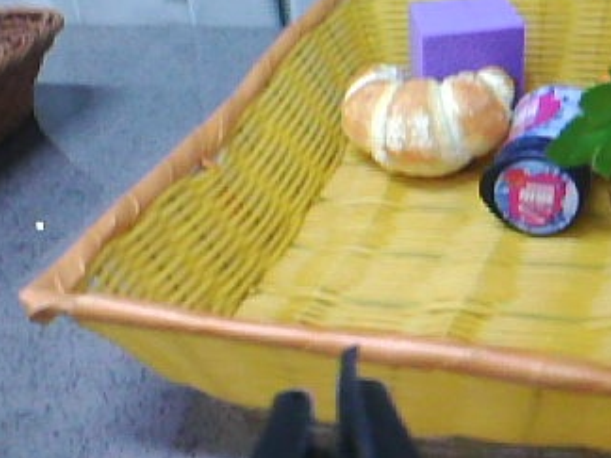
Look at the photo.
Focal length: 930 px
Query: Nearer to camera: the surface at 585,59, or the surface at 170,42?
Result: The surface at 585,59
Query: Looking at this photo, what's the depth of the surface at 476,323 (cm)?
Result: 40 cm
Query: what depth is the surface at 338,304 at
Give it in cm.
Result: 42 cm
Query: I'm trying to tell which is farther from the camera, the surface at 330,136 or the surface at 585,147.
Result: The surface at 330,136
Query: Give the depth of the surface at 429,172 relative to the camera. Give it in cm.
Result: 50 cm
